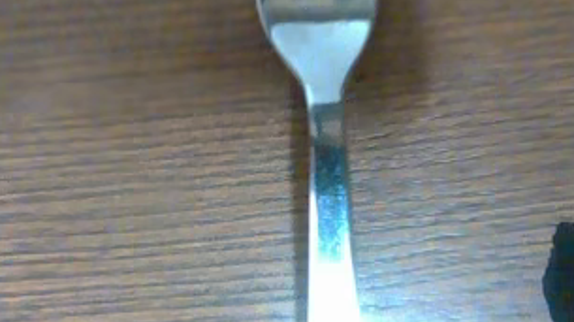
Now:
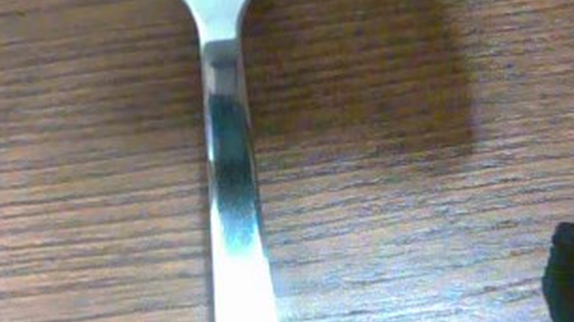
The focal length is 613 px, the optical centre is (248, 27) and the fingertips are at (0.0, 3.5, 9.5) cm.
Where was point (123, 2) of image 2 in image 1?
[233, 68]
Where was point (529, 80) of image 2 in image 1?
out of view
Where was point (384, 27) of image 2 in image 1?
[464, 97]
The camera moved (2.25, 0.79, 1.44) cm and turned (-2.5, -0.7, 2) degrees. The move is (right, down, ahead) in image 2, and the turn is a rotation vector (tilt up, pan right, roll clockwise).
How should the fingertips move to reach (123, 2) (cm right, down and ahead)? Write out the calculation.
Match in image 1: (233, 68)
Lens distortion: small
Corrected for the turn = (233, 68) rotated by (2.5, 0.7, -2) degrees = (241, 42)
Disparity in x = 241 - 123 = 118 px
Pixels from centre = 241 - 248 = -7 px
Depth = (focal length · move right - pixels from centre · move ahead) / disparity = (613 · 2.25 - (-7) · 1.44) / 118 = (1379.25 - (-10.08)) / 118 = 1389.33 / 118 = 11.8 cm
Right of the camera = (x - centre x) · depth / focal length = (123 - 248) · 11.8 / 613 = -2.4 cm
Down from the camera = (y - centre y) · depth / focal length = (2 - 27) · 11.8 / 613 = -0.5 cm
Offset = (right, down, depth) - fingertips = (-2.4, -0.5, 11.8) - (0.0, 3.5, 9.5) = (-2.4, -4.0, 2.3) cm
Would the fingertips close on that exact spot? no
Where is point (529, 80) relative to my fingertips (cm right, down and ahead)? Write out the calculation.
Match in image 1: out of view, so can't triangulate
Depth by eye ≈ 11.6 cm
Right of the camera = (x - centre x) · depth / focal length = (529 - 248) · 11.6 / 613 = 5.3 cm
Down from the camera = (y - centre y) · depth / focal length = (80 - 27) · 11.6 / 613 = 1.0 cm
Offset = (right, down, depth) - fingertips = (5.3, 1.0, 11.6) - (0.0, 3.5, 9.5) = (5.3, -2.5, 2.1) cm
Would the fingertips close on that exact spot? no
